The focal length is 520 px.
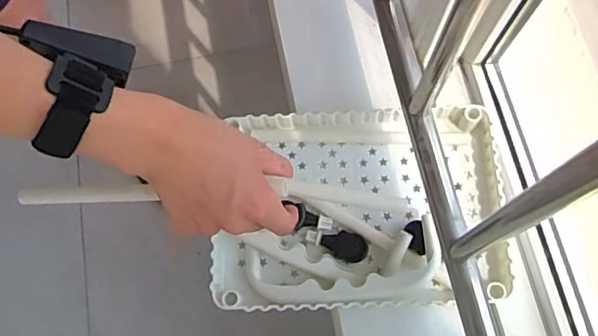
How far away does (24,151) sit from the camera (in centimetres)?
104.0

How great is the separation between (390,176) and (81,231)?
2.237 feet

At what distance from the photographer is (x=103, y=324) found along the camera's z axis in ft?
3.11

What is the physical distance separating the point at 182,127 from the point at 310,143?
240 millimetres

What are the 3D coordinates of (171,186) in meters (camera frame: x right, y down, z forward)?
(-0.086, 0.013, 0.351)

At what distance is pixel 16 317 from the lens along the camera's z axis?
0.94 meters

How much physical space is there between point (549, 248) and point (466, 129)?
14.4 centimetres

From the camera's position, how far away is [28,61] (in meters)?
0.30

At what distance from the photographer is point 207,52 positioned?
111.7cm

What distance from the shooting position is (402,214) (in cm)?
53.7

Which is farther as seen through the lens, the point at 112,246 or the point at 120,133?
the point at 112,246

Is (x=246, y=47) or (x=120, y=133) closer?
(x=120, y=133)

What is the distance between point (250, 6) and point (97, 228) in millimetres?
560

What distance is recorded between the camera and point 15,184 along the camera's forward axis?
1020mm

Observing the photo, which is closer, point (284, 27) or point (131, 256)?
point (284, 27)

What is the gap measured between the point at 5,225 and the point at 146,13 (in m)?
0.54

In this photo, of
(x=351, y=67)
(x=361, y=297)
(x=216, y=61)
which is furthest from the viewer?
(x=216, y=61)

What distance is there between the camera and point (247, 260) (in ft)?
1.72

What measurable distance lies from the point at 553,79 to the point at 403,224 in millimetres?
342

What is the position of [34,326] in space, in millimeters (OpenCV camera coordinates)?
(-477, 286, 936)

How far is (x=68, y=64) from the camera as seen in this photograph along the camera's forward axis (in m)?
0.30

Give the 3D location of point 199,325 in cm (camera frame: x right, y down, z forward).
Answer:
(-18.2, 29.0, 95.3)

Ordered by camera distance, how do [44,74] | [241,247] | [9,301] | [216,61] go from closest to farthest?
[44,74] → [241,247] → [9,301] → [216,61]
